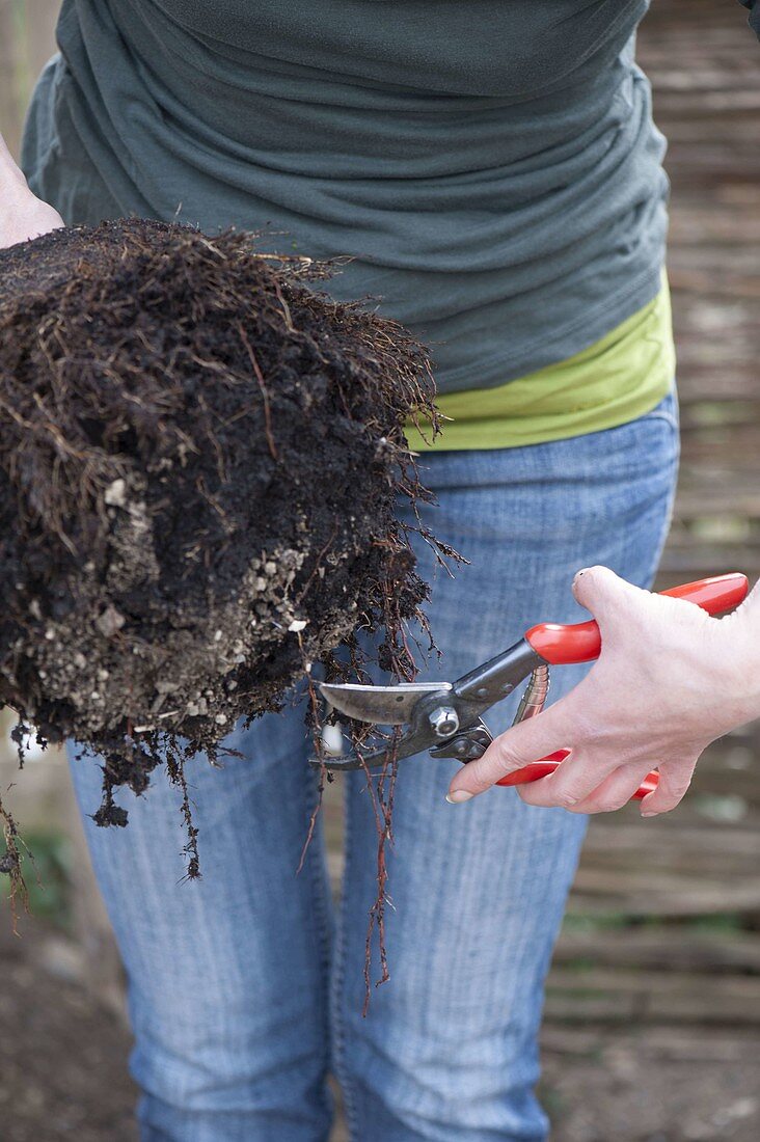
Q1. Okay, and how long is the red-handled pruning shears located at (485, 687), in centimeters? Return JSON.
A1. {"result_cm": 20.8}

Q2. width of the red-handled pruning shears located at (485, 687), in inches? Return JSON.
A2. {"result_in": 2.2}

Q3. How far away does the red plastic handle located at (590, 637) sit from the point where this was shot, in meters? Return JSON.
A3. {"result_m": 0.756}

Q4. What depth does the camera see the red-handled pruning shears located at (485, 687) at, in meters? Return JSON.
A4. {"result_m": 0.786}

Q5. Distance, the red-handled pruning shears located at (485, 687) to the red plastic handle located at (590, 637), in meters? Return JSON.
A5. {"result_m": 0.058}

